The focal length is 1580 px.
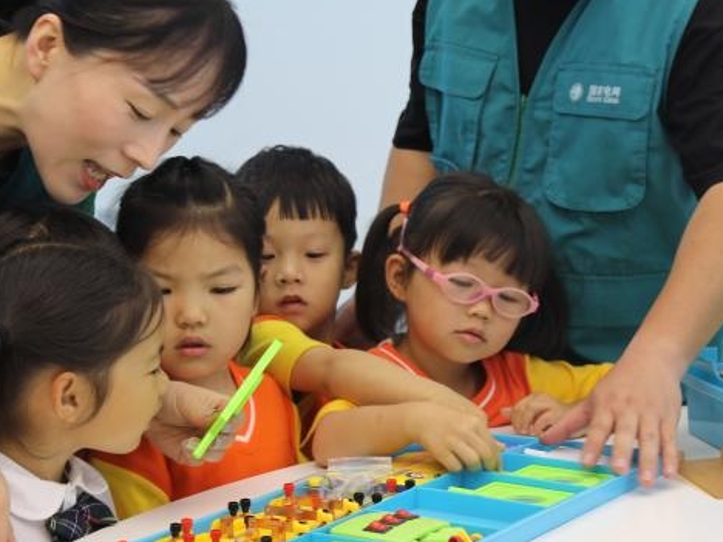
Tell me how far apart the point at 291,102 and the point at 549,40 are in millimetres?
2185

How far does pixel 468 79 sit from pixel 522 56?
9 centimetres

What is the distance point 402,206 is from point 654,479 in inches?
26.8

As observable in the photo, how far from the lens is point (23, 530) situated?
57.8 inches

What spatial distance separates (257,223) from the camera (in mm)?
1880

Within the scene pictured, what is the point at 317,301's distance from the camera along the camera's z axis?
2.20 m

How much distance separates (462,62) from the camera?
2.14 metres

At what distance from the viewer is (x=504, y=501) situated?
4.58 feet

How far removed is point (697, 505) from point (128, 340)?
553 millimetres

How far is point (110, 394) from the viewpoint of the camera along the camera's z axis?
4.98 feet

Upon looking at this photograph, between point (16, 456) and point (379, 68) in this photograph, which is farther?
point (379, 68)

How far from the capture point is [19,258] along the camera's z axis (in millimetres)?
1512

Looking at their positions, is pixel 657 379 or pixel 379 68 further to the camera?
pixel 379 68

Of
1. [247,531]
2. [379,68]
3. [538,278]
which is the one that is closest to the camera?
[247,531]

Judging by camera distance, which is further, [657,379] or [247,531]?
[657,379]

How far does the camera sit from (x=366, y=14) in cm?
411

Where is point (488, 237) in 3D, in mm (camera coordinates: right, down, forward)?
(155, -41, 1918)

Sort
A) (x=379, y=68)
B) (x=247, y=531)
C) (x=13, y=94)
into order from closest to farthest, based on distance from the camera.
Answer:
(x=247, y=531)
(x=13, y=94)
(x=379, y=68)

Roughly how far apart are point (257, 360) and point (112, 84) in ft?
1.64

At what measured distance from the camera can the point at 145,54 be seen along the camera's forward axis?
5.05ft

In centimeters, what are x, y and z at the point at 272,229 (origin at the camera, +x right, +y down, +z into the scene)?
(-12, -6, 221)

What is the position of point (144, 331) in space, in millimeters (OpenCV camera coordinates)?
(-212, 59, 1549)

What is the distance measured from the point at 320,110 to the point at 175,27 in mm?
2644
